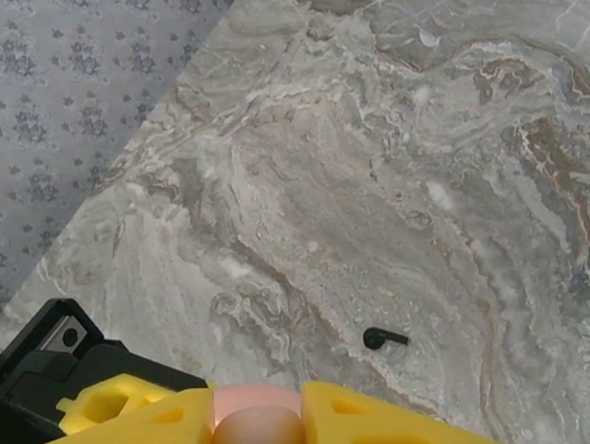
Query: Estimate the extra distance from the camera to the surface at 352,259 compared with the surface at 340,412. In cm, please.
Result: 34.1 centimeters
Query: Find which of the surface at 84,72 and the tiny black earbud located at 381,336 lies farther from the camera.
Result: the surface at 84,72
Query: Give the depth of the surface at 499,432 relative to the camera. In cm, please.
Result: 31.7 centimeters
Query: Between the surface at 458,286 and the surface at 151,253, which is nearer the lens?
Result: the surface at 458,286
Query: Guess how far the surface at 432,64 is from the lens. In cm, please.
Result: 48.2 centimeters
